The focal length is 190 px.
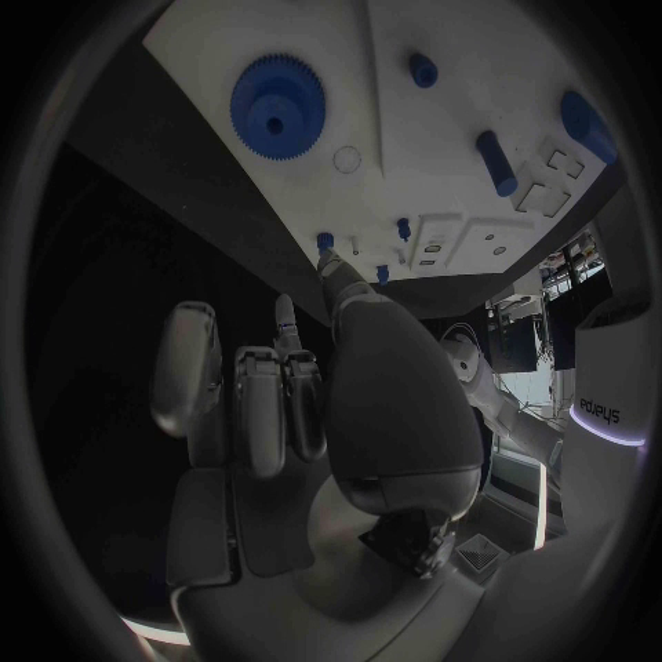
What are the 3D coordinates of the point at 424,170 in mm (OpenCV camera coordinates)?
(77, -104, 115)

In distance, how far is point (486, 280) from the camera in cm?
33.1

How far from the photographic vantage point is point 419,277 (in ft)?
1.124

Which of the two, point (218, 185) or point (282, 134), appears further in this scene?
point (218, 185)

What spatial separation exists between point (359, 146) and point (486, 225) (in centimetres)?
18.0

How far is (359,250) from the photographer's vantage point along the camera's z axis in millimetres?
257

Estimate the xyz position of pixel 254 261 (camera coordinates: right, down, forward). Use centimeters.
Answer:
(-11.8, -9.0, 27.7)

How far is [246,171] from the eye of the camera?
13.0cm

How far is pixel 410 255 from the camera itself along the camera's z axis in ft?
0.875

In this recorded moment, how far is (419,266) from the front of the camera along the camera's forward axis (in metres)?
0.278

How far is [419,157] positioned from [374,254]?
0.527 feet

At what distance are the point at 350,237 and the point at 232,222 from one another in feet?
0.494

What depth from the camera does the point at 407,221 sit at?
0.192m

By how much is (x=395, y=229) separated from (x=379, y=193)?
6.1 cm

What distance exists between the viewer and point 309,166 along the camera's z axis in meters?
0.132

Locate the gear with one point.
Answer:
[276,112]

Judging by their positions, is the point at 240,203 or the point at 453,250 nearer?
the point at 240,203

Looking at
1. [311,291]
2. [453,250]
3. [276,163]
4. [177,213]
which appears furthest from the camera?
[311,291]
